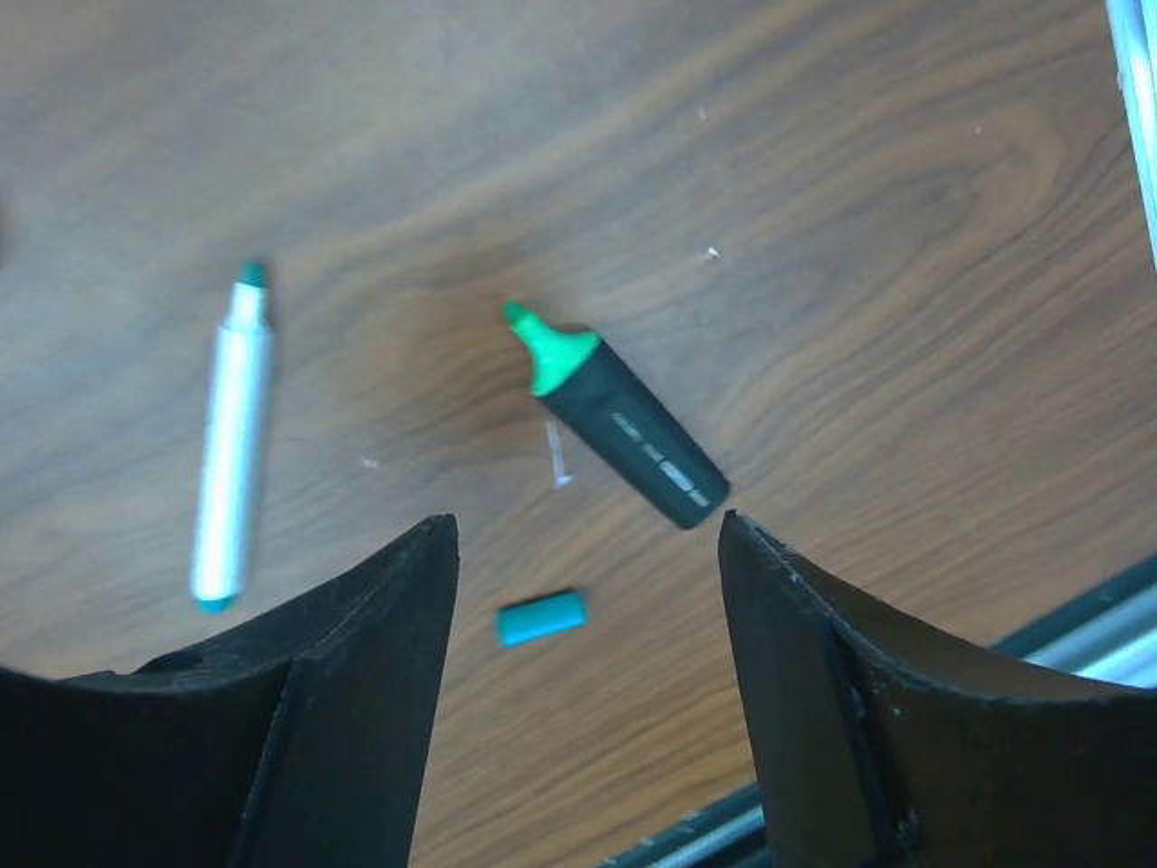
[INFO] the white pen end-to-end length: 11.2 centimeters
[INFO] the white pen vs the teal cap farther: The teal cap
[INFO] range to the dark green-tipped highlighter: 22.4 centimeters
